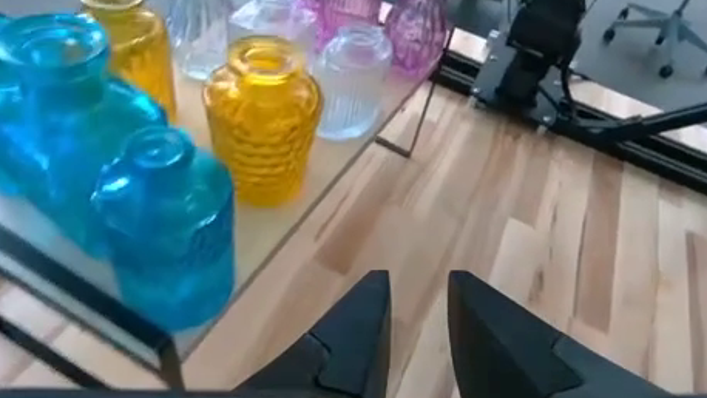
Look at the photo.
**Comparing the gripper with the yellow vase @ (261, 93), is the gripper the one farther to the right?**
Yes

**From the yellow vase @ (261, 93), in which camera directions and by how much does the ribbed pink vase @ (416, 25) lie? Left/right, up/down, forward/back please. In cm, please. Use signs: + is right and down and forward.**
[10.1, -9.6, 15.5]

